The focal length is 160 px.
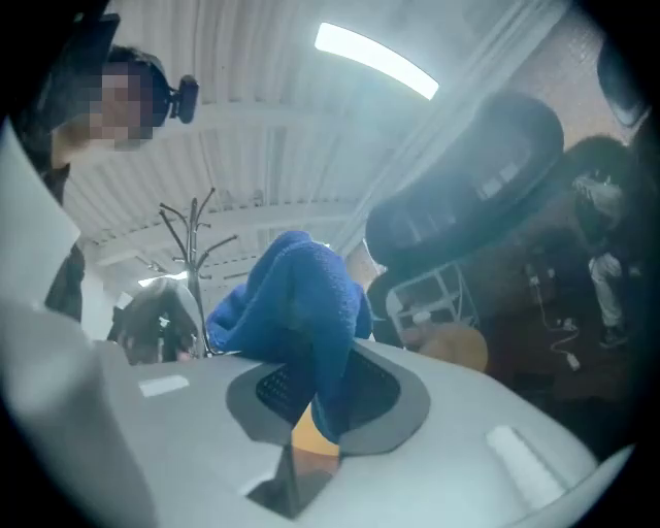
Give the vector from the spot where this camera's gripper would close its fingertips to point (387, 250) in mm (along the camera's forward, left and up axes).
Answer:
(203, -120, 76)

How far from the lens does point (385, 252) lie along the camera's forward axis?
31.2 centimetres

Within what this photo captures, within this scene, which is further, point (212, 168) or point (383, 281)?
point (212, 168)

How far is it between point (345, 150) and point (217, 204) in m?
2.109

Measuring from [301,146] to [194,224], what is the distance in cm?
176.1

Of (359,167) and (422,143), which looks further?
(359,167)

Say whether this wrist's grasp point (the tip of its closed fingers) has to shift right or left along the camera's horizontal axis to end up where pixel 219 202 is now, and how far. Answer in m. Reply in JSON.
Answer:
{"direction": "left", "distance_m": 1.712}

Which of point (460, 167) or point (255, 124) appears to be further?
point (255, 124)

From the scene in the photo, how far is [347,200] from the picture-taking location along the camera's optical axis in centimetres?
316.9

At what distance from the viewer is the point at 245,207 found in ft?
7.657

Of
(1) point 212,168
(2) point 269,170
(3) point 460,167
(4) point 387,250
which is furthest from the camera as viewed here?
(2) point 269,170

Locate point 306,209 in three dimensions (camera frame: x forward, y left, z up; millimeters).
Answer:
(2774, 468, 945)

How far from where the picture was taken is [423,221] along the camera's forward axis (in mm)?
258

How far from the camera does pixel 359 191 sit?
3006 millimetres

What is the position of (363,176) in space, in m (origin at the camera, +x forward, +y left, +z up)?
(2.629, -0.575, 1.547)

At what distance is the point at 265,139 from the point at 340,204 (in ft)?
6.292

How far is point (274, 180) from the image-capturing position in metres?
2.089

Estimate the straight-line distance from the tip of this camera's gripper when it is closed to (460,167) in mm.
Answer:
316

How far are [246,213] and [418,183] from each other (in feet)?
8.753

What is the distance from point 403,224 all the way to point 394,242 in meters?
0.041

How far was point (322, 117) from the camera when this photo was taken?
123.2cm

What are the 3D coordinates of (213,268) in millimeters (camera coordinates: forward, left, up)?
(3605, 3178, -205)

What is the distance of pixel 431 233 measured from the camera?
9.76 inches

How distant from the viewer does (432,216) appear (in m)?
0.245

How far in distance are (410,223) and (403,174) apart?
262.3 centimetres

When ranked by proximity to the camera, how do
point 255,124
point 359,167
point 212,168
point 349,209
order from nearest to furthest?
point 255,124, point 212,168, point 359,167, point 349,209
